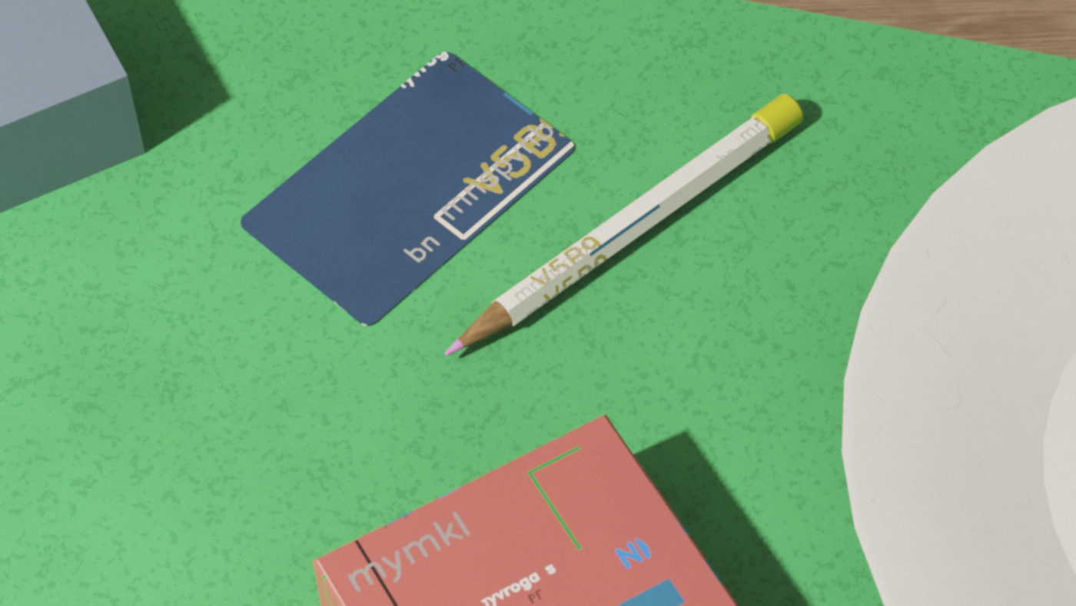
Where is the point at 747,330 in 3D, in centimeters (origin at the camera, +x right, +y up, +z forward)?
(5.8, -0.8, 77.8)

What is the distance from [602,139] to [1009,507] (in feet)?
0.55

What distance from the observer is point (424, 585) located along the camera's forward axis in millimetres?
704

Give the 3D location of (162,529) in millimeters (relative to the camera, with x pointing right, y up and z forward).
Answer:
(-100, -60, 747)

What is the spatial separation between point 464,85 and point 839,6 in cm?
122.0

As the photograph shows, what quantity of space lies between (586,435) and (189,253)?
5.51 inches

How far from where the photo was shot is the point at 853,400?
2.429ft

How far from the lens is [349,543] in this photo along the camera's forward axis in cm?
71.1

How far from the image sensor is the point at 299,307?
78.5 centimetres

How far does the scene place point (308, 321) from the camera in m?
0.78

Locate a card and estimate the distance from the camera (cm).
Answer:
[406, 188], 80.7 cm

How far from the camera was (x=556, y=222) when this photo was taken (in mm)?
800

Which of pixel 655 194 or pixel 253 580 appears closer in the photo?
pixel 253 580

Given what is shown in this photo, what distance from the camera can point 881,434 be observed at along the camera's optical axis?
2.418ft

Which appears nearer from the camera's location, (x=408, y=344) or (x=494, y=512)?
(x=494, y=512)

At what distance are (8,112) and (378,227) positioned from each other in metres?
0.11

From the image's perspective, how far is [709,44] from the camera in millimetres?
835

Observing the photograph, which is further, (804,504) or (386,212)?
(386,212)
